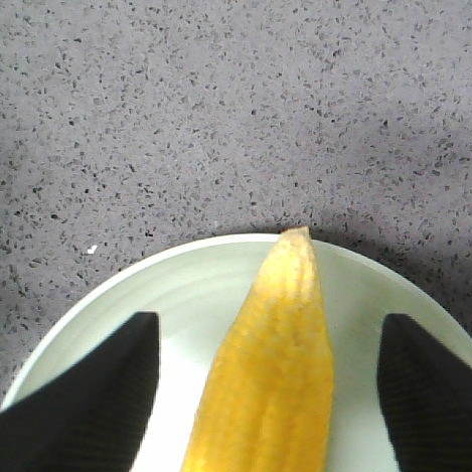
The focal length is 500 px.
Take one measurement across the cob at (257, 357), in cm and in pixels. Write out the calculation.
True size ≈ 3.7 cm
Endpoints: (217, 352), (333, 367)
Size in pixels = √((333 − 217)² + (367 − 352)²) = 117 px
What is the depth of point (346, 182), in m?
0.219
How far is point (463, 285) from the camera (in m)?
0.215
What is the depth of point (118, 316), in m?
0.194
